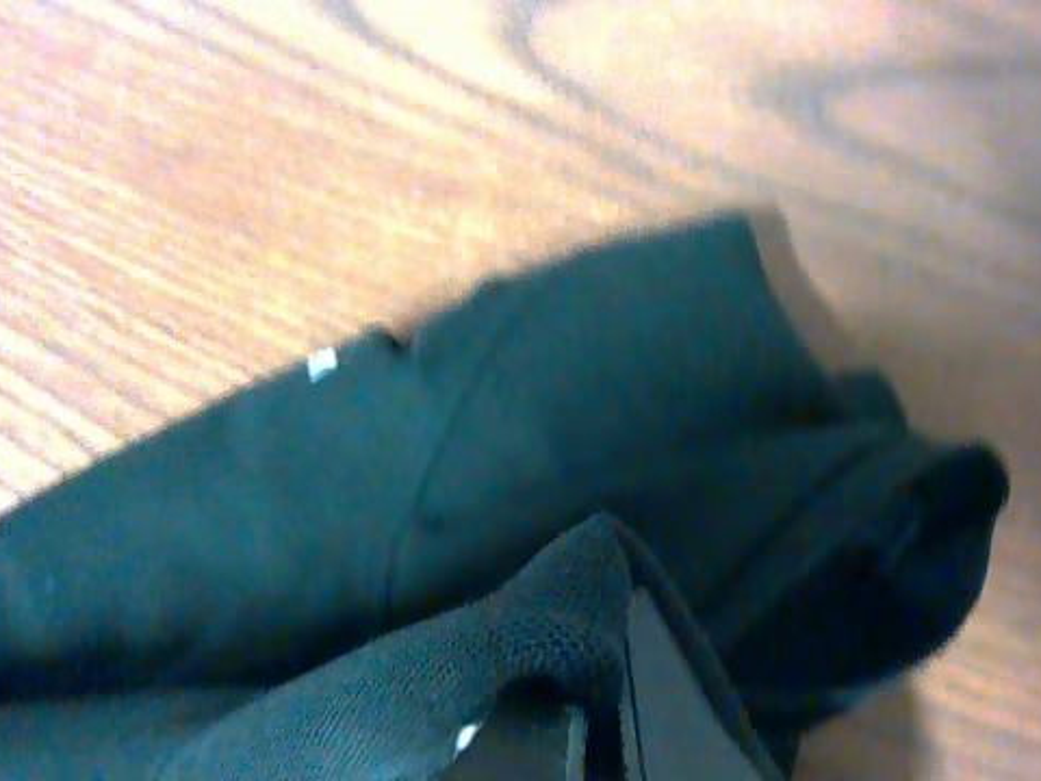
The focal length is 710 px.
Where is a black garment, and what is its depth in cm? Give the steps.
Location: (348, 500)
Opposite edges: (102, 461), (1002, 477)
Apparent size = √((1002 − 102)² + (477 − 461)²) = 900 px
Actual size ≈ 27.8 cm
Distance = focal length × actual size / apparent size = 710 × 27.8 / 900 = 21.9 cm
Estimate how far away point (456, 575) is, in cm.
20.6
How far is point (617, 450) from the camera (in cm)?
20.5
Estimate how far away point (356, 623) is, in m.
0.21
